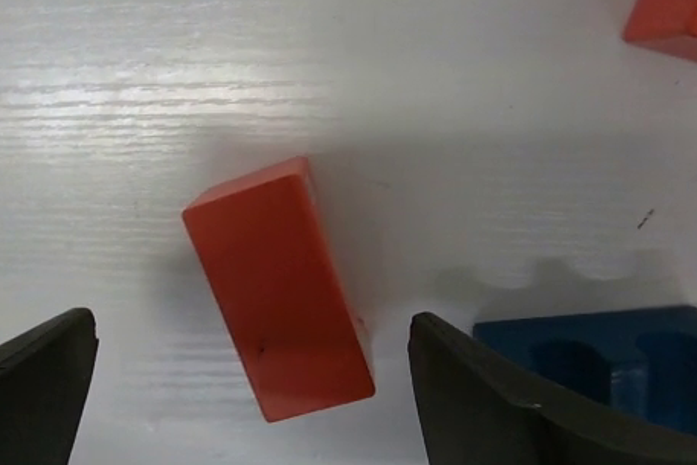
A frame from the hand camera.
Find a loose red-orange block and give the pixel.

(x=278, y=288)

